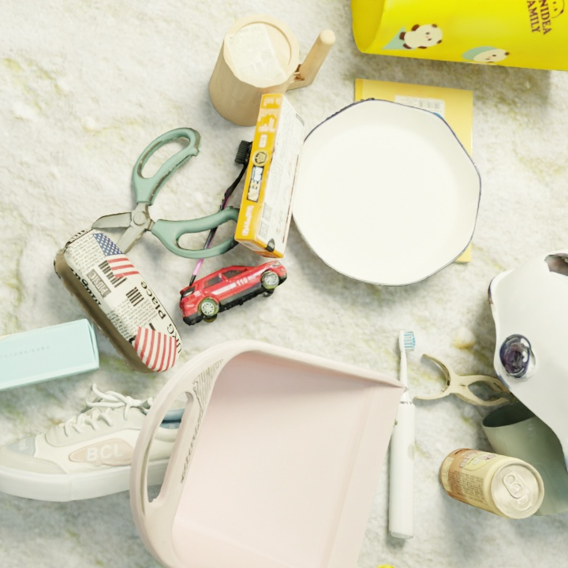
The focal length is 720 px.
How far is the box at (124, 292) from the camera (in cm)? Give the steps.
Opposite edges: (69, 239), (172, 366)
Physical span across the view ≈ 16.2 cm
Span in pixels = √((172 − 69)² + (366 − 239)²) = 164 px
Depth = focal length × physical span ÷ span in pixels = 720 × 16.2 ÷ 164 = 71.1 cm
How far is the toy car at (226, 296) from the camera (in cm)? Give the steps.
Opposite edges: (180, 310), (283, 265)
Physical span across the view ≈ 11.8 cm
Span in pixels = √((283 − 180)² + (310 − 265)²) = 112 px
Depth = focal length × physical span ÷ span in pixels = 720 × 11.8 ÷ 112 = 75.9 cm
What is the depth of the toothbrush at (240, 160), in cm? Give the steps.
Opposite edges: (246, 141), (193, 283)
Physical span across the view ≈ 16.2 cm
Span in pixels = √((246 − 193)² + (283 − 141)²) = 152 px
Depth = focal length × physical span ÷ span in pixels = 720 × 16.2 ÷ 152 = 76.7 cm
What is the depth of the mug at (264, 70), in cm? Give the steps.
Opposite edges: (276, 19), (240, 126)
Physical span across the view ≈ 12.0 cm
Span in pixels = √((276 − 240)² + (126 − 19)²) = 113 px
Depth = focal length × physical span ÷ span in pixels = 720 × 12.0 ÷ 113 = 76.5 cm
